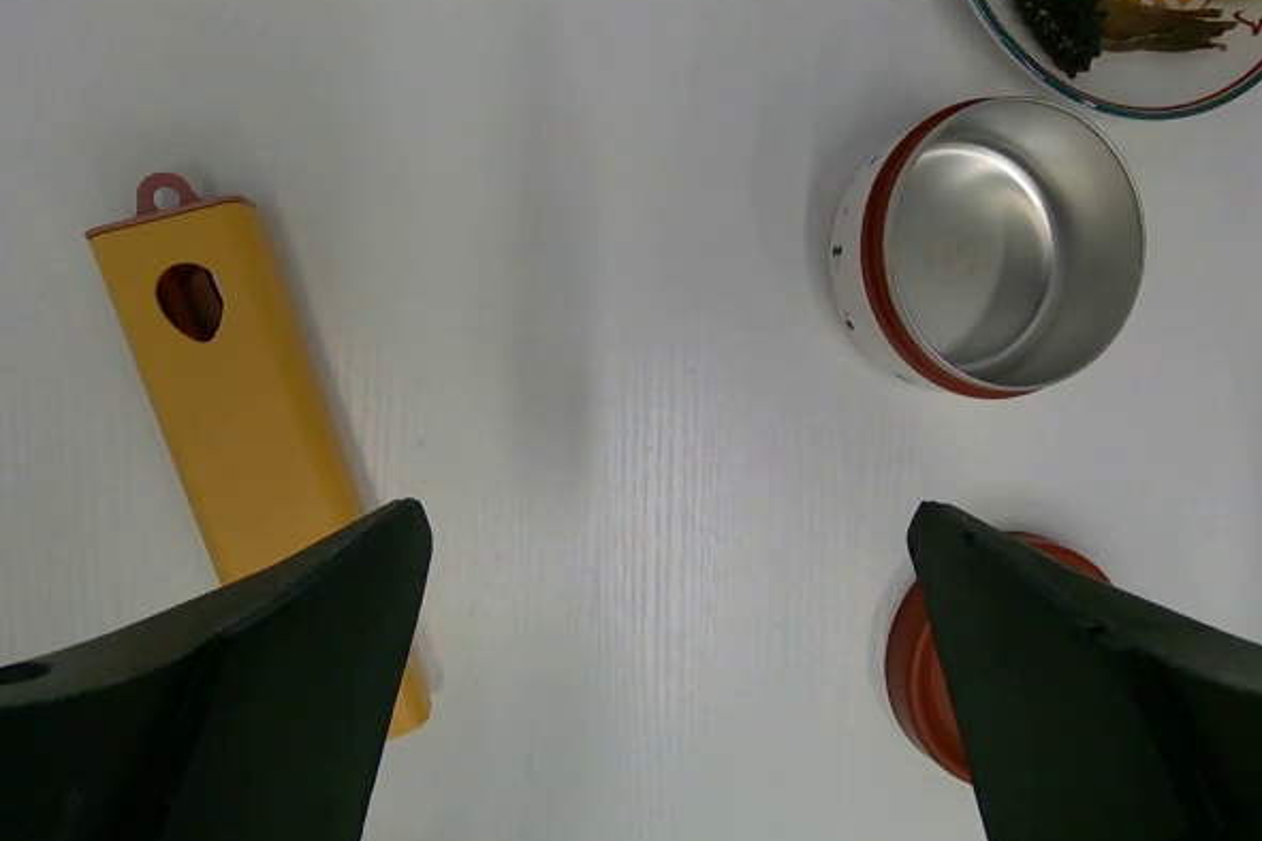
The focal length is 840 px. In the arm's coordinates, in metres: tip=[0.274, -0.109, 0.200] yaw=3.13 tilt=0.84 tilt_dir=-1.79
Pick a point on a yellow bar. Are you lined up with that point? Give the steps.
Yellow bar: at (246, 434)
Going straight down, the gripper lands at: (576, 444)
Offset right in the picture ≈ -0.115 m
Offset up in the picture ≈ 0.006 m
Picture right, in the arm's axes = (cos(yaw), sin(yaw)) = (cos(3.13), sin(3.13)) = (-1.000, 0.012)
Picture up, in the arm's axes = (-sin(yaw), cos(yaw)) = (-0.012, -1.000)
Move = offset right × picture right + offset up × picture up = -0.115 × (-1.000, 0.012) + 0.006 × (-0.012, -1.000) = (0.115, -0.007) m
Target = tip + move = (0.274, -0.109) + (0.115, -0.007) = (0.389, -0.116) m
Distance to move = √(0.115² + (-0.007)²) = 0.115 m
Lined up (within 0.02 m)? 0.115 ≥ 0.02, so no
